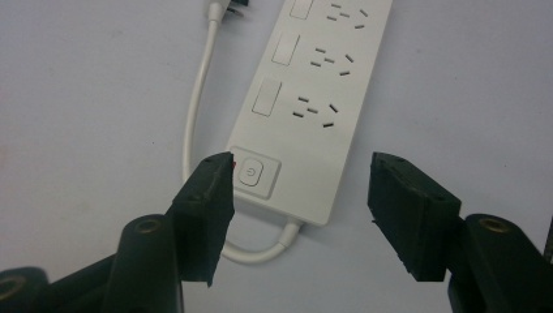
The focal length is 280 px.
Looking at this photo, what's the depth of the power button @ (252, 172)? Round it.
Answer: 20 cm.
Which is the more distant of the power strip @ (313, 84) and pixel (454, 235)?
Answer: The power strip @ (313, 84).
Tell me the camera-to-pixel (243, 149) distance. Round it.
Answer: 20 cm.
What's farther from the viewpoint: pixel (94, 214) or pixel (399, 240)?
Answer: Pixel (94, 214).
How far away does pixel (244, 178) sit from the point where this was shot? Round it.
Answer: 19 cm.
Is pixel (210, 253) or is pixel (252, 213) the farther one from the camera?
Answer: Pixel (252, 213).
